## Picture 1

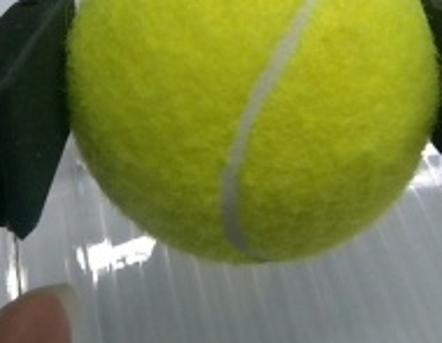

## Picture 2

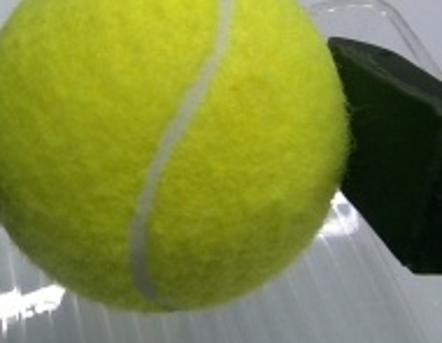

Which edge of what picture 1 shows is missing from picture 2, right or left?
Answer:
Left
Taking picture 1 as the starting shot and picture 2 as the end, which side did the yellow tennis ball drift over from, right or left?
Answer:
Right
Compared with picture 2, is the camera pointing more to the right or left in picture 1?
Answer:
Left
